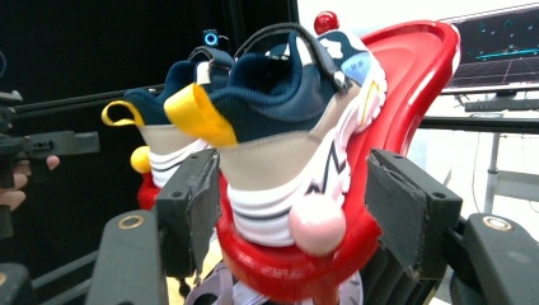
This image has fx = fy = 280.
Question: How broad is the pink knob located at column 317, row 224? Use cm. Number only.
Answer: 2.9

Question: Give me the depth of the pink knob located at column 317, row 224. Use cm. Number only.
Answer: 13.8

